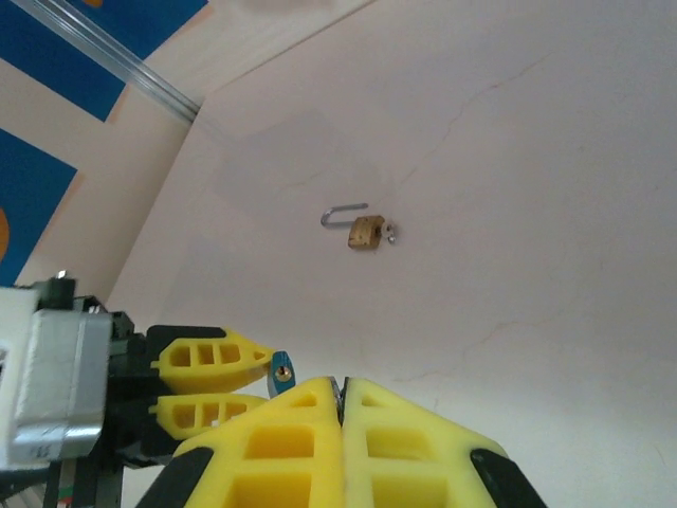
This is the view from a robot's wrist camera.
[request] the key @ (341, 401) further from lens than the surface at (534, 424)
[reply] No
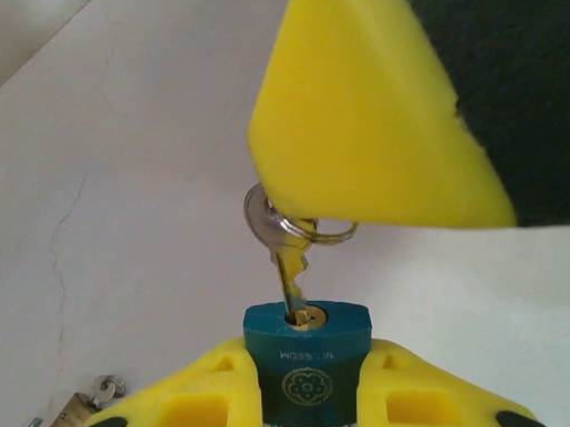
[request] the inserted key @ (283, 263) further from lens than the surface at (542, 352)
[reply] No
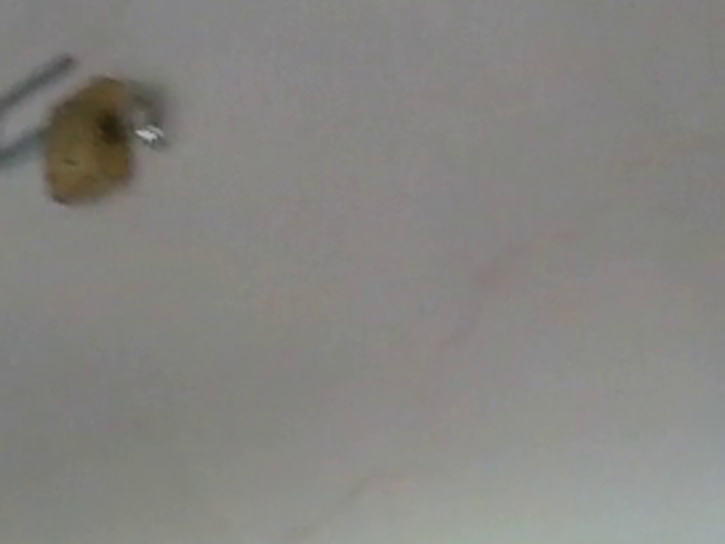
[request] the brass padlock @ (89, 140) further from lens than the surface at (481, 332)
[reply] Yes
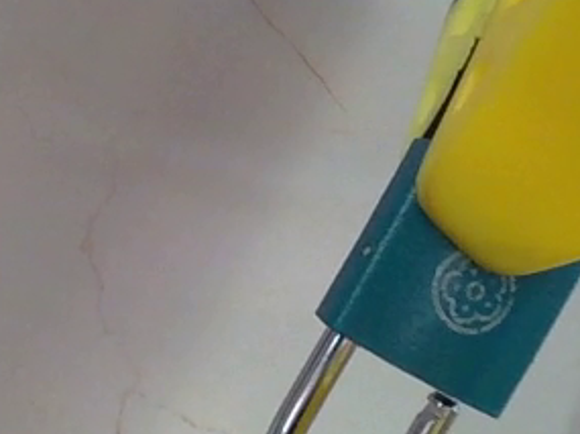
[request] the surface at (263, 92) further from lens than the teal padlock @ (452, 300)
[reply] Yes
